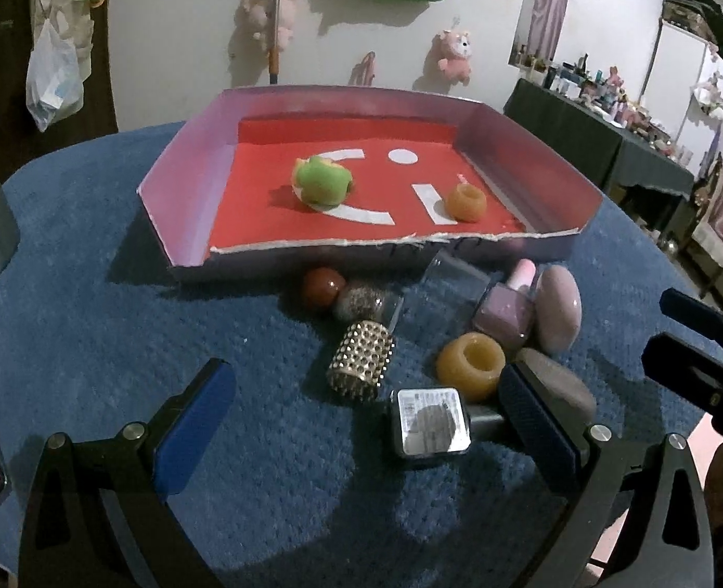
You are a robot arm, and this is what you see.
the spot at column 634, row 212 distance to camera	59.9 in.
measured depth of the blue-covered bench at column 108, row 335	5.6 in.
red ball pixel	column 322, row 288
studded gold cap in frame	True.
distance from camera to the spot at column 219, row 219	8.6 in.
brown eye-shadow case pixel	Not in this picture.
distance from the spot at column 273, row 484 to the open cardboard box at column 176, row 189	6.7 in.
